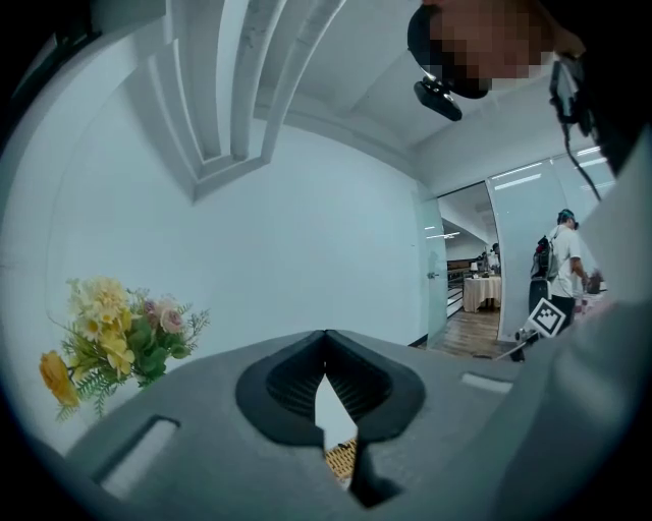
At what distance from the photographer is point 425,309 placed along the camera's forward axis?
72.27 inches

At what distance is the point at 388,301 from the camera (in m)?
1.513

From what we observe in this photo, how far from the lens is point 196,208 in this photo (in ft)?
2.771

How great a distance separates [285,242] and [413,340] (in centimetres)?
189.9

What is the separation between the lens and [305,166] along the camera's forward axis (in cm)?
124.7

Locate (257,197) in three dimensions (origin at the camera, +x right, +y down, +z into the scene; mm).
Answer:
(-508, -448, 1043)

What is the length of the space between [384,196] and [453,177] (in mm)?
1639

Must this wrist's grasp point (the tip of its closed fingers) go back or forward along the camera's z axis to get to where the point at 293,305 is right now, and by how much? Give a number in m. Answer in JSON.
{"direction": "forward", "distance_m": 0.962}

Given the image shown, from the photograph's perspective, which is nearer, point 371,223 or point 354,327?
point 354,327

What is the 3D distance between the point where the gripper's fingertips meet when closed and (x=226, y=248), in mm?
1052

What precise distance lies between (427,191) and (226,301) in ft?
10.164

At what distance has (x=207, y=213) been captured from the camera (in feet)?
2.884

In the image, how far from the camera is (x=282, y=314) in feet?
3.371

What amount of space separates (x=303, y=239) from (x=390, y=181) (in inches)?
57.15

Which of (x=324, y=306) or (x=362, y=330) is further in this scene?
(x=362, y=330)

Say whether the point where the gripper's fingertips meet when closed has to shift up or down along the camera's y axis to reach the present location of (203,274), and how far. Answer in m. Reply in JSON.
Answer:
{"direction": "down", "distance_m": 0.049}

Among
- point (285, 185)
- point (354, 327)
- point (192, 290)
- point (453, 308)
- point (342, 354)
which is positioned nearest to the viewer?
point (342, 354)

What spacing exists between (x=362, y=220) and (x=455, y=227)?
3.422 meters

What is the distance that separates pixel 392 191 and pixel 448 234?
123.36 inches

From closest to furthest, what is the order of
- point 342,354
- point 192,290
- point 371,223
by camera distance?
point 342,354
point 192,290
point 371,223

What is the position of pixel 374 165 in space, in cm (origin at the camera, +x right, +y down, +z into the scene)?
(59.1, -114.2, 167.7)

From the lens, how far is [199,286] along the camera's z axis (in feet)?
2.651

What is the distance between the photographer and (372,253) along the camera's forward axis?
1470mm

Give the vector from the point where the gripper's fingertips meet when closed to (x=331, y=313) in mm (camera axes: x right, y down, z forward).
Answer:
(36, 396, 1089)

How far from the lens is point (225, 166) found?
95.2 centimetres

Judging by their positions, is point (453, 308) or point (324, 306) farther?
point (453, 308)

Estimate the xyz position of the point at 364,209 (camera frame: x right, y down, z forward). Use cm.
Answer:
(38.4, -49.8, 149.2)
